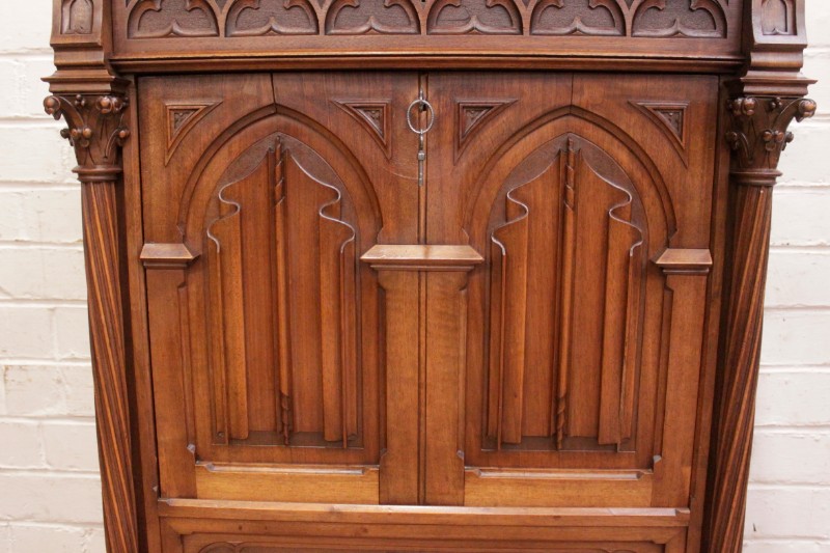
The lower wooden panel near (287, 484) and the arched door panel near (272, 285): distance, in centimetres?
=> Around 23.8cm
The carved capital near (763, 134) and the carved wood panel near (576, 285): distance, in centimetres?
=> Around 25.8cm
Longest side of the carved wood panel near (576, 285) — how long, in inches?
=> Around 19.1in
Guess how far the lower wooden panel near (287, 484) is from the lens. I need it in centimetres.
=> Around 101.9cm
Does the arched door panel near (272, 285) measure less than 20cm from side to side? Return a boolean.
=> False
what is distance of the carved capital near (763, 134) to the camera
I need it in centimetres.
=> Around 92.3cm
